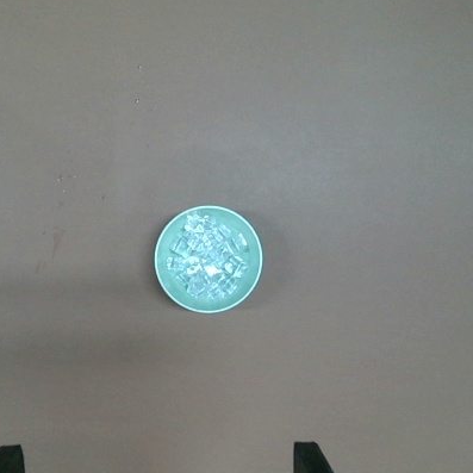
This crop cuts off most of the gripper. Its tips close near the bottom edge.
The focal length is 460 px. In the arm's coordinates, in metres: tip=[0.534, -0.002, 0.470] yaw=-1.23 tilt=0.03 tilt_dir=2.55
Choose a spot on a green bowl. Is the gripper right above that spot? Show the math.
Green bowl: at (204, 305)
Spot straight below the gripper: (187, 283)
Offset right in the image: about 0.022 m
Offset up in the image: about -0.028 m
Image right, in the arm's axes = (cos(yaw), sin(yaw)) = (cos(-1.23), sin(-1.23)) = (0.334, -0.942)
Image up, in the arm's axes = (-sin(yaw), cos(yaw)) = (0.942, 0.334)
Move = offset right * image right + offset up * image up = 0.022 * (0.334, -0.942) + (-0.028) * (0.942, 0.334) = (-0.019, -0.030) m
Goal = tip + move = (0.534, -0.002) + (-0.019, -0.030) = (0.515, -0.032) m
Distance to move = sqrt((-0.019)^2 + (-0.030)^2) = 0.036 m
Lined up (within 0.02 m)? 0.036 >= 0.02, so no
